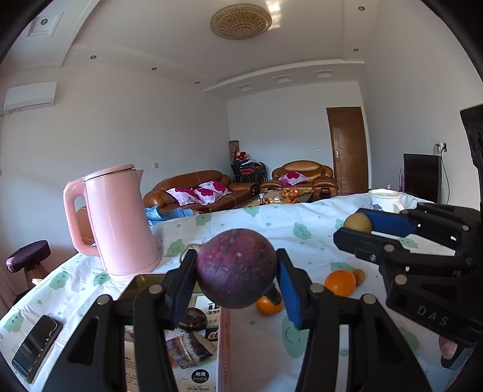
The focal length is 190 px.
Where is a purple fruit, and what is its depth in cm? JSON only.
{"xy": [236, 268], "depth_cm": 8.9}
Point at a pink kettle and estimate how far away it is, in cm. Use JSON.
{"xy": [119, 221], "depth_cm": 30.7}
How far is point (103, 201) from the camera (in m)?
0.29
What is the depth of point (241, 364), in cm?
14.2
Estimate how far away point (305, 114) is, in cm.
379.2
